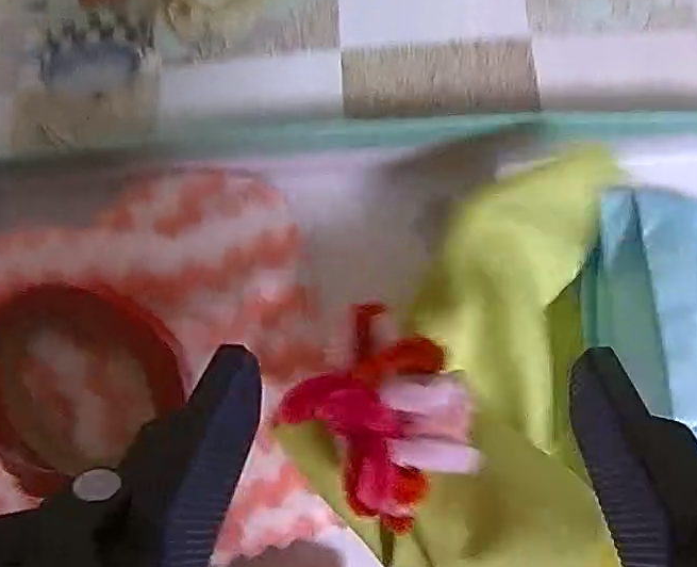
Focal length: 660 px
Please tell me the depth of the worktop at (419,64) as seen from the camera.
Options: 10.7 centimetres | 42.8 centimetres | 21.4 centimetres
21.4 centimetres
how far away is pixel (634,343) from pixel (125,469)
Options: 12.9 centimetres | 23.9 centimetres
12.9 centimetres
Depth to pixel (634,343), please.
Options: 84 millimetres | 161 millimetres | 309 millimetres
161 millimetres
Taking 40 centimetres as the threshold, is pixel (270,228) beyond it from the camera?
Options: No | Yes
No
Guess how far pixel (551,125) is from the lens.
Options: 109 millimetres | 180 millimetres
180 millimetres
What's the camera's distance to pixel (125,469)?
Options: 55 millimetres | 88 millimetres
88 millimetres
